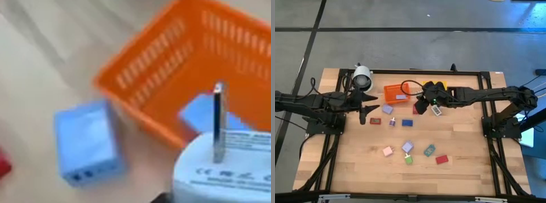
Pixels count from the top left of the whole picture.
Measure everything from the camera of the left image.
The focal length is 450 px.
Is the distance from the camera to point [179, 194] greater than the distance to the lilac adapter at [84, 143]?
No
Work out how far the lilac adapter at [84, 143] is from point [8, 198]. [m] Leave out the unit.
0.079
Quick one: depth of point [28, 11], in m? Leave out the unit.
0.483
